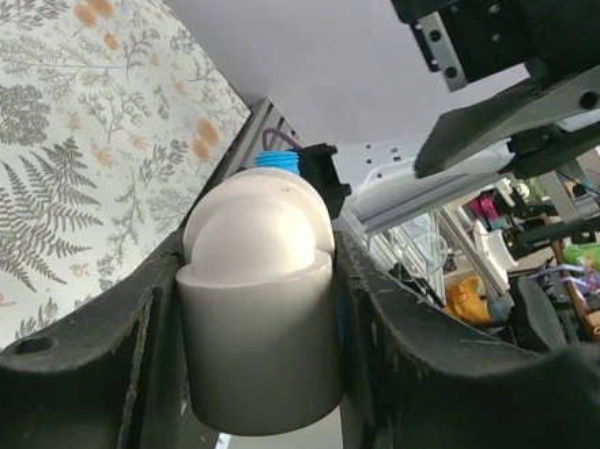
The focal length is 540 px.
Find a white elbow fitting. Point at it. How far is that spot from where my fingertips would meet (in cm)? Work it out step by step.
Where the fingertips would meet: pixel (263, 244), depth: about 14.9 cm
White elbow fitting: pixel (255, 280), depth: about 10.3 cm
Ahead = object depth - fingertip depth = 10.3 - 14.9 = -4.6 cm
Right of the fingertips: about -0.1 cm
Down from the fingertips: about 0.1 cm
Straight-line distance = sqrt(ahead^2 + right^2 + down^2) = sqrt((-4.6)^2 + (-0.1)^2 + 0.1^2) = 4.6 cm
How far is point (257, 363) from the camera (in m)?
0.102
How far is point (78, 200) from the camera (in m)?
0.471
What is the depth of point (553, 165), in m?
0.571
